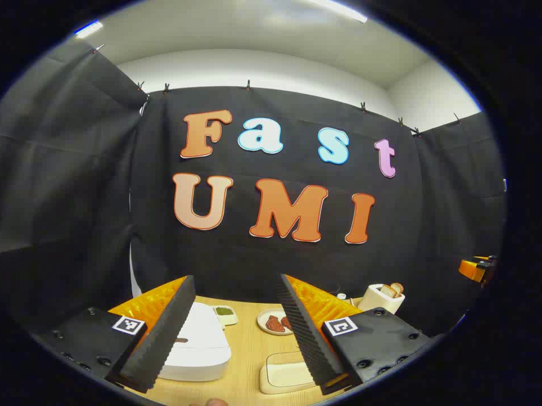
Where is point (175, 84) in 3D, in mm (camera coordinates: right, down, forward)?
(-604, -955, 863)

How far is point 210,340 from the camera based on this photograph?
307 millimetres

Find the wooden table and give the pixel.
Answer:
(245, 350)

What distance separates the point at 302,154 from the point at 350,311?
924 millimetres

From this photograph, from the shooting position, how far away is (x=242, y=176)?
88.8 cm

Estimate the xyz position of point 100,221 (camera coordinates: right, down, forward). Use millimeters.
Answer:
(-811, 104, 581)

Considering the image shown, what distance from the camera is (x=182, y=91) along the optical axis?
0.865 metres

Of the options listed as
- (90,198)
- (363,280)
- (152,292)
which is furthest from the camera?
(363,280)

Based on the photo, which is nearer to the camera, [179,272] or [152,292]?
[152,292]

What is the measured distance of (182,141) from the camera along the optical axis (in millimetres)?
866

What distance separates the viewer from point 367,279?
3.074 ft

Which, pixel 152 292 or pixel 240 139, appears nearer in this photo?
pixel 152 292

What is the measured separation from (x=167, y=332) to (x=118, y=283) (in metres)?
1.113

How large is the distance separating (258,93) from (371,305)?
144.0 centimetres

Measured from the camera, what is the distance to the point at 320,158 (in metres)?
0.928

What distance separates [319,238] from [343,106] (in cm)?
94.9

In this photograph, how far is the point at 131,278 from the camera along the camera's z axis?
2.638ft

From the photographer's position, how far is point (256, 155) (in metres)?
0.905
